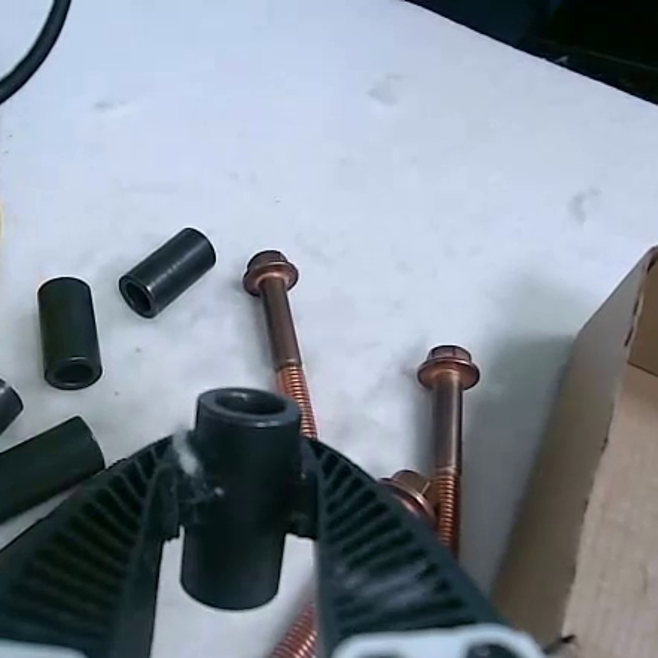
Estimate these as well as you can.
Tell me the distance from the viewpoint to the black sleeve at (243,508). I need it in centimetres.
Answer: 12.3 cm
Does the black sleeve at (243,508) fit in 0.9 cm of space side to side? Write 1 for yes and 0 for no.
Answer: 0
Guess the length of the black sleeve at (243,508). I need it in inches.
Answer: 1.7 in
